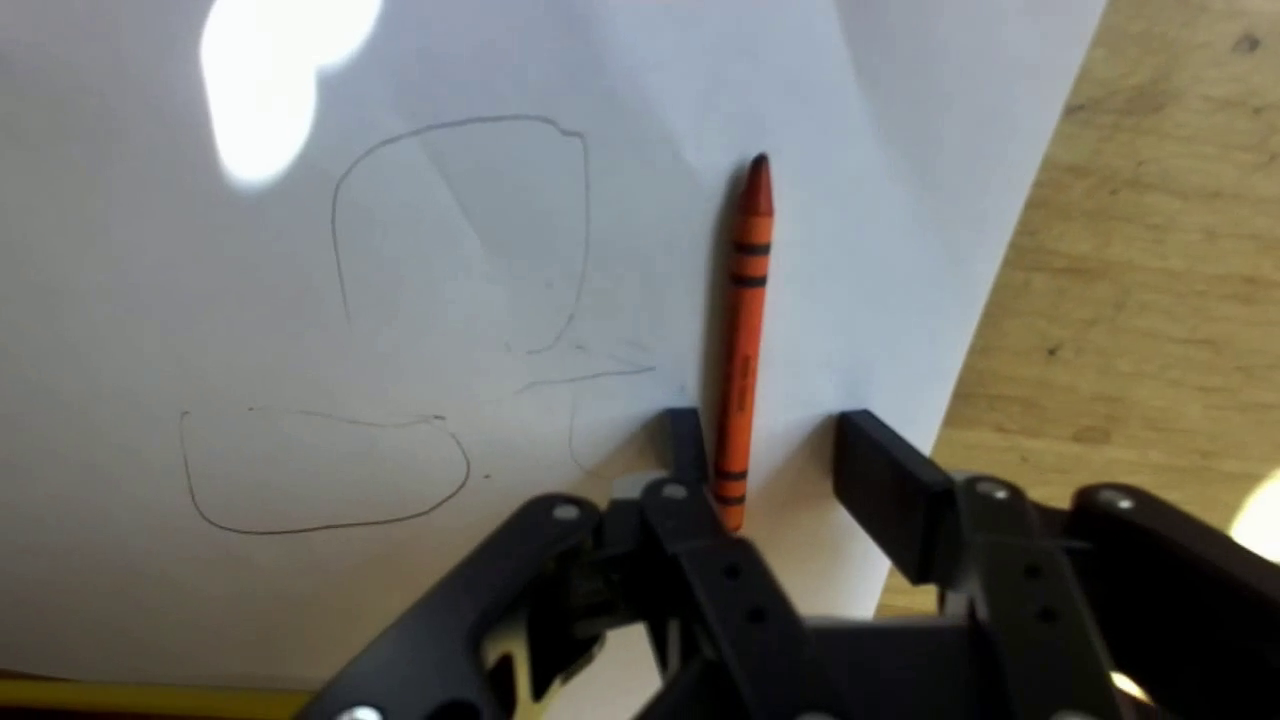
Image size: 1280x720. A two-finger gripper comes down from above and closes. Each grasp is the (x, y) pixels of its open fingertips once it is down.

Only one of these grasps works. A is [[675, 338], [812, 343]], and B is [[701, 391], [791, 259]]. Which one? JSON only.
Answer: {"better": "A", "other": "slips"}

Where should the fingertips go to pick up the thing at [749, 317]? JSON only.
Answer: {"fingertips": [[677, 332], [811, 338]]}

